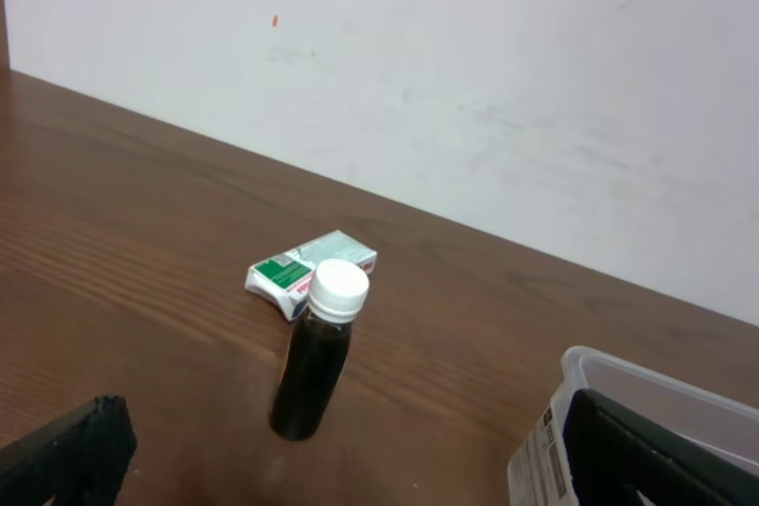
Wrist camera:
The gap between the jaw tips and the dark bottle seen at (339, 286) is about 5 inches.
